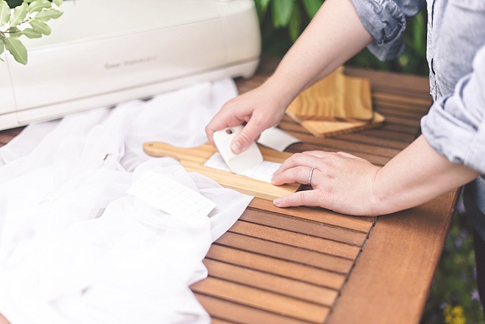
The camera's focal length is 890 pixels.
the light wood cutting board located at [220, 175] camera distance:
1.38 m
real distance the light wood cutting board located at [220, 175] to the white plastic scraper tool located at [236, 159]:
0.04 m
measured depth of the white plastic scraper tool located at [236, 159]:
1.40 m
